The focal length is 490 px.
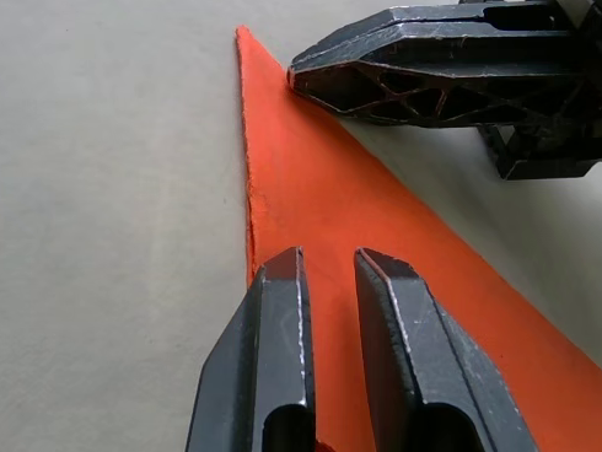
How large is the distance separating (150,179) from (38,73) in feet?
0.125

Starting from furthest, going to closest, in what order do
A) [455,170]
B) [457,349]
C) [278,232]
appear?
[455,170]
[278,232]
[457,349]

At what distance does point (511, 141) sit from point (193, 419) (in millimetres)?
129

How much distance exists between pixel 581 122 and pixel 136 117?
0.393 ft

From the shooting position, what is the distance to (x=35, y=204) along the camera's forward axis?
0.323 feet

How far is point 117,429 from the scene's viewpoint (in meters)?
0.087

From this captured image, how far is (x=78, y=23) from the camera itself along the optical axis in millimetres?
123

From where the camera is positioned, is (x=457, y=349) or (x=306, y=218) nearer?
(x=457, y=349)

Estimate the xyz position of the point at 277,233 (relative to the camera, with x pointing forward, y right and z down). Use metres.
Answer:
(0.114, -0.006, 0.002)

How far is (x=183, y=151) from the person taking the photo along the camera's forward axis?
119 mm

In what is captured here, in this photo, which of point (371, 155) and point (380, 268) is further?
point (371, 155)

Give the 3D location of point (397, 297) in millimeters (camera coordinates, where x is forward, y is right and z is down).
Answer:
(75, 15, 11)

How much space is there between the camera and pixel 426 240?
14.0cm

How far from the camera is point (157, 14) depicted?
13.4 centimetres

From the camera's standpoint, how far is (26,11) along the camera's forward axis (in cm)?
11.9

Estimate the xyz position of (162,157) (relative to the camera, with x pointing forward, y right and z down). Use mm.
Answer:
(114, -33, -16)

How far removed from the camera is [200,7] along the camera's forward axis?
140 mm

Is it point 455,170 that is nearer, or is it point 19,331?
point 19,331

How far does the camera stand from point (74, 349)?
0.294 ft

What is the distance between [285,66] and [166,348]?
0.278 feet

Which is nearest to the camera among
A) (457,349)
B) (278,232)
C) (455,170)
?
(457,349)

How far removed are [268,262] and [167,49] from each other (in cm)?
7.6

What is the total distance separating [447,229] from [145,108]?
0.300 ft
